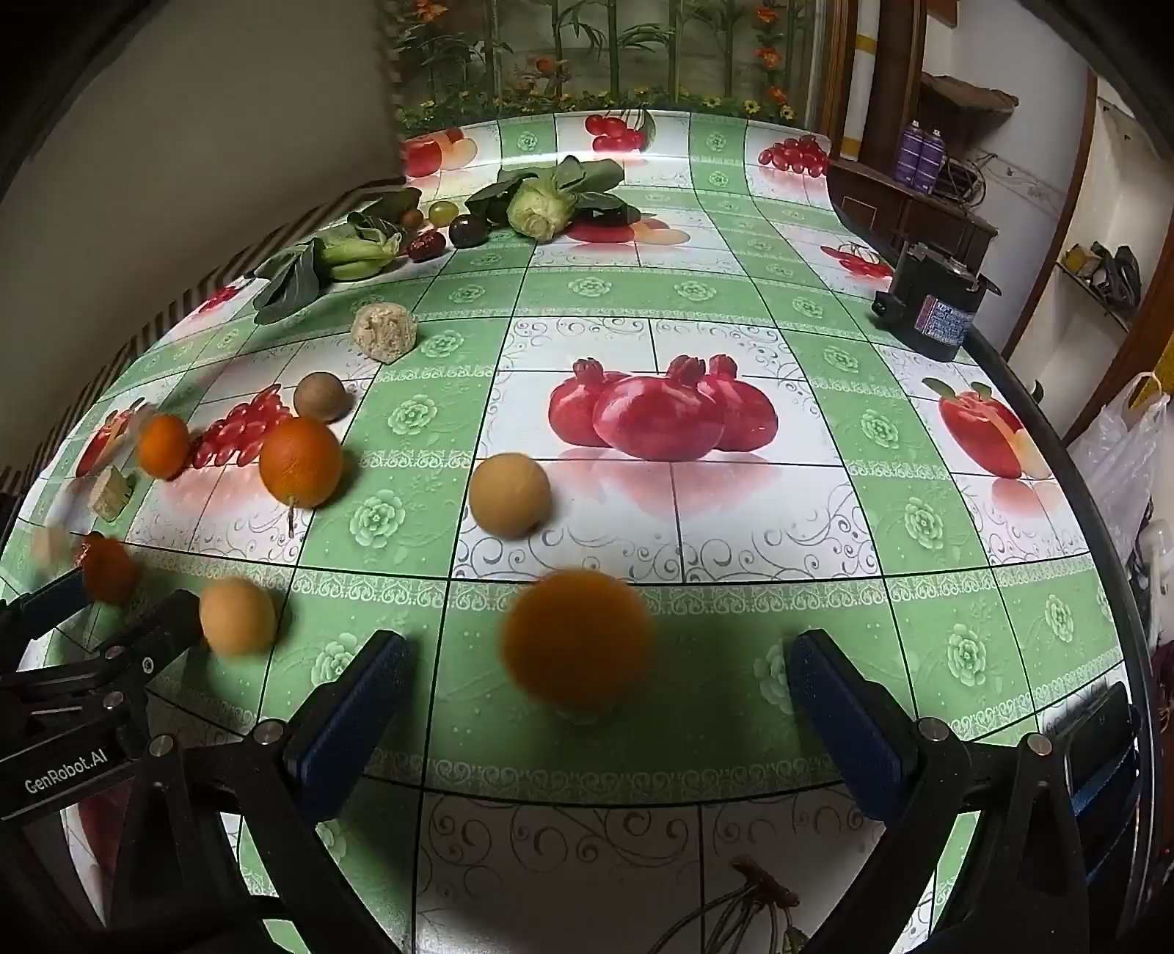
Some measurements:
(1) On the screen, which way vertically is the small dark fruit at (x=467, y=230) from the bright orange at (x=299, y=461)? Up or down?
[A] up
[B] down
Solution: [A] up
(2) So to get the small dark fruit at (x=467, y=230) to the brown fruit at (x=507, y=485), are we moving it closer to the camera or farther from the camera?
[A] closer
[B] farther
Solution: [A] closer
(3) Based on the photo, is the brown fruit at (x=507, y=485) narrow enough to grip with fingers that open to 4 cm?
[A] Yes
[B] No
Solution: [A] Yes
(4) Is the small dark fruit at (x=467, y=230) located up or down from the brown fruit at (x=507, y=485), as seen in the picture?
[A] down
[B] up
Solution: [B] up
(5) Imagine someone sliding the brown fruit at (x=507, y=485) over to the bright orange at (x=299, y=461). Right or left, in the image?
[A] right
[B] left
Solution: [B] left
(6) Does the bright orange at (x=299, y=461) have to move farther from or closer to the camera to get to the small dark fruit at (x=467, y=230)?
[A] closer
[B] farther
Solution: [B] farther
